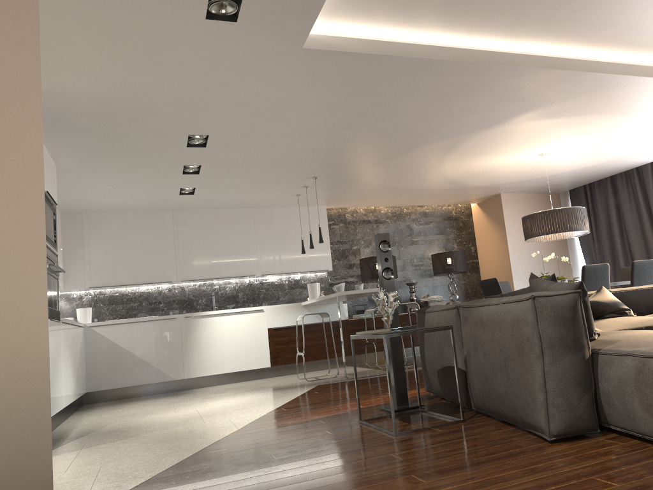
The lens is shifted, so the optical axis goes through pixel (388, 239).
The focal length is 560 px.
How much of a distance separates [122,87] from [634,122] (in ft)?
17.1

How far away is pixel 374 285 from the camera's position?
9.36m

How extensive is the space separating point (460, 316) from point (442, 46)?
6.95ft

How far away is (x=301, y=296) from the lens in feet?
29.0

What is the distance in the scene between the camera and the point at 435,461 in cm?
248

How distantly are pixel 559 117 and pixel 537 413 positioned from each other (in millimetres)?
3974

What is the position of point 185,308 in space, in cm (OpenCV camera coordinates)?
(-296, 100, 817)

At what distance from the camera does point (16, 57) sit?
6.91 ft

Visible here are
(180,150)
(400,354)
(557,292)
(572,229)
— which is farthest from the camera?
(572,229)

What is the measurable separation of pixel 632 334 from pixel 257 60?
293cm

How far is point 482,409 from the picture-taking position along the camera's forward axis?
3359 mm

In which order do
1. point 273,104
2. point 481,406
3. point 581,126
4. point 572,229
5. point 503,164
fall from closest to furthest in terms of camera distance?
point 481,406 → point 273,104 → point 581,126 → point 572,229 → point 503,164

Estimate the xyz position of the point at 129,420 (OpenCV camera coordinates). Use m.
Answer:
(-2.31, 1.61, 5.00)

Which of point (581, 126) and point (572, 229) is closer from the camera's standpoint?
point (581, 126)

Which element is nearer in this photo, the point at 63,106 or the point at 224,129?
the point at 63,106

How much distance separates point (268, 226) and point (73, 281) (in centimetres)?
269

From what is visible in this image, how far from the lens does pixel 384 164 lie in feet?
22.5

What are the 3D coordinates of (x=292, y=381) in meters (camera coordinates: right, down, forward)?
(-1.19, 1.76, 6.98)

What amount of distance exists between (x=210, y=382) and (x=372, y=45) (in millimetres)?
5346

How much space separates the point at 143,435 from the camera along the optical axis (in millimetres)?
4095

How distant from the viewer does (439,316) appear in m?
4.01

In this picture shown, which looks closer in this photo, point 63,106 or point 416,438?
point 416,438

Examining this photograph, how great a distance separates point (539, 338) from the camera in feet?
8.56
